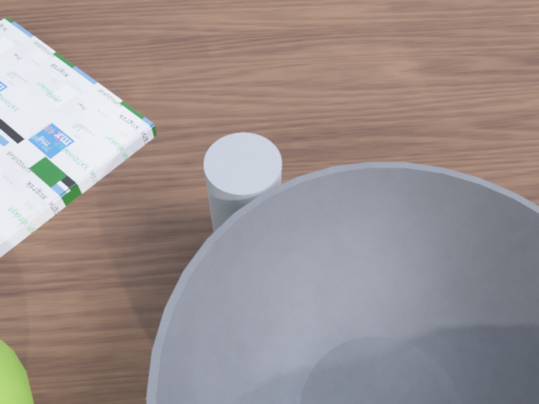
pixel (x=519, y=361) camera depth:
22.7 cm
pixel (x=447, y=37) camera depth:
36.3 cm
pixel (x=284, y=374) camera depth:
23.4 cm
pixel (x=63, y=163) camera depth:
29.1 cm
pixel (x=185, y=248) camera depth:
27.4 cm
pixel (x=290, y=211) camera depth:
22.5 cm
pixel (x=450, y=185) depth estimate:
22.3 cm
